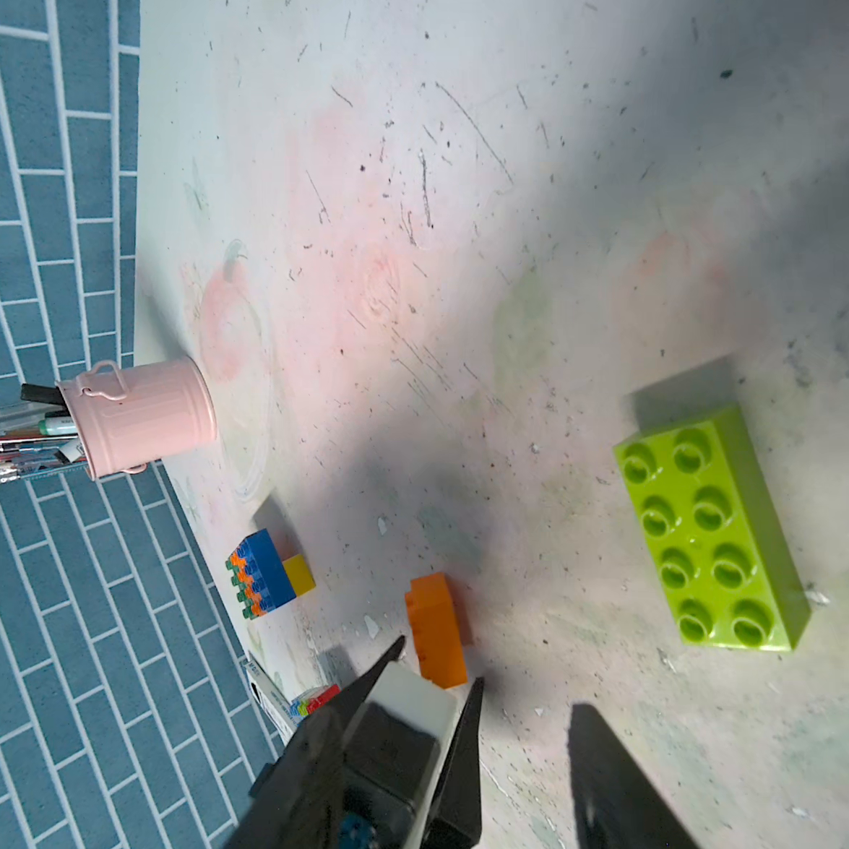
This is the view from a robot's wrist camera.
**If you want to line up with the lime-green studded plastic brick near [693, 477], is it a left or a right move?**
right

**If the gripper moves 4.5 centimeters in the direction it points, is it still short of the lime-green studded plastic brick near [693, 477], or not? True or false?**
True

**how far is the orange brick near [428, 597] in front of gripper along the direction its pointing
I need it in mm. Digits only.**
150

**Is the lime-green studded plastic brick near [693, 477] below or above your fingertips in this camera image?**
Above

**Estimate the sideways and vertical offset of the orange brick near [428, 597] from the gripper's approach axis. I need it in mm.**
10 left and 107 down

